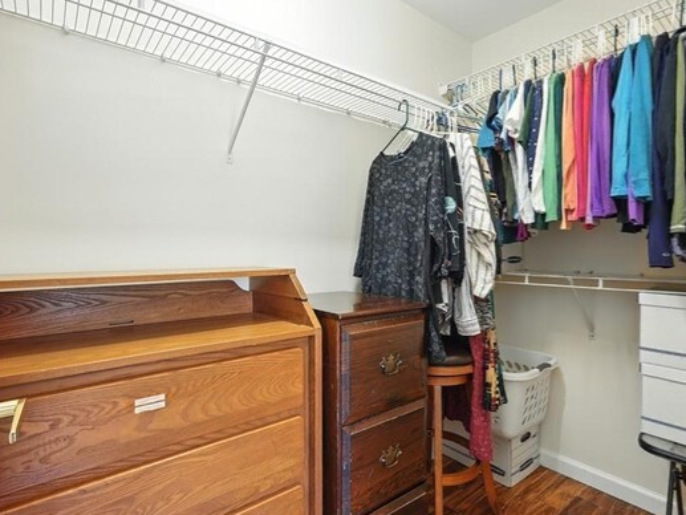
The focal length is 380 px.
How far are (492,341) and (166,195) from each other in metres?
1.35

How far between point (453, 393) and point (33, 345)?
1581 millimetres

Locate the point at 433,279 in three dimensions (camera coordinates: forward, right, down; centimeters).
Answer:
(142, 34, 8)

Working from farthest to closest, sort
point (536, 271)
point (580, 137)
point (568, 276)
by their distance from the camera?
point (536, 271), point (568, 276), point (580, 137)

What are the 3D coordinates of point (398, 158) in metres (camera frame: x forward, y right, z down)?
(1.59, 0.23, -0.41)

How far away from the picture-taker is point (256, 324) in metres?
1.17

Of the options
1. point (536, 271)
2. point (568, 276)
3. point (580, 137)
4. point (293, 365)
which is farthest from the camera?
point (536, 271)

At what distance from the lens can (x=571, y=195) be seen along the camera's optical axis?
1433mm

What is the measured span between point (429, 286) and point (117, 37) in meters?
1.27

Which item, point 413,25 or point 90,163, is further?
point 413,25

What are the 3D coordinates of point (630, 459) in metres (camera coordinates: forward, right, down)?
(1.79, 1.35, 0.94)

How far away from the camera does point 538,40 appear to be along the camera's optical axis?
6.67ft

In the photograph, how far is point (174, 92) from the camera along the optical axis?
1296 millimetres

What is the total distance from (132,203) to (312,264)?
728 mm

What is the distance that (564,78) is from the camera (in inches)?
58.2

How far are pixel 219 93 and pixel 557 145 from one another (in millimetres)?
1300

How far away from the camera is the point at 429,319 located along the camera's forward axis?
1.43 metres

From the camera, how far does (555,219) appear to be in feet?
4.90

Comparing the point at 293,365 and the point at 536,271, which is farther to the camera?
the point at 536,271

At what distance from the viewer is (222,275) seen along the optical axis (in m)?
1.07

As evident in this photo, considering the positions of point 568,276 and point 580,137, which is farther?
point 568,276

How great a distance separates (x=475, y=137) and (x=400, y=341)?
4.36 ft

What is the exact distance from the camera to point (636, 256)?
176 cm
